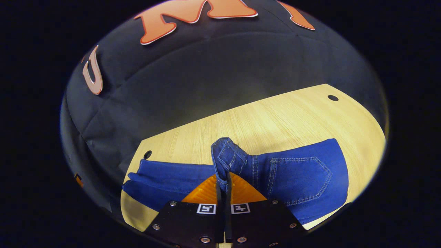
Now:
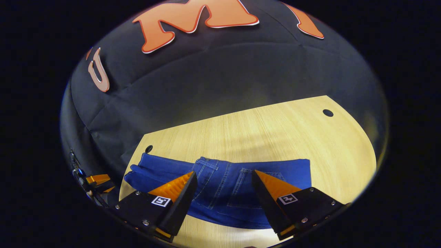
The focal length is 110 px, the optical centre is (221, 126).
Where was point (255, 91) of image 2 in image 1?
[260, 81]
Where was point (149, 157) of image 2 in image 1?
[148, 164]
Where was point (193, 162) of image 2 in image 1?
[202, 162]
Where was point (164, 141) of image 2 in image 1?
[164, 145]
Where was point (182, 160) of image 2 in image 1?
[188, 163]
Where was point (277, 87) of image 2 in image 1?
[281, 76]
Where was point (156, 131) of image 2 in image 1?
[154, 135]
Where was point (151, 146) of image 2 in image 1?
[149, 151]
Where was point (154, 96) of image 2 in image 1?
[151, 93]
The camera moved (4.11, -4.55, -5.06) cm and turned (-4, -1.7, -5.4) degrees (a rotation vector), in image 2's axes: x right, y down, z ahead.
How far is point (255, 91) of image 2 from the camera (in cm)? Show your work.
In image 1: (260, 81)
Lens distortion: too large to triangulate
Depth ≈ 38.9 cm
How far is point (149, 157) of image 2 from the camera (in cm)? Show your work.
In image 1: (148, 164)
Lens distortion: too large to triangulate
Depth ≈ 40.3 cm
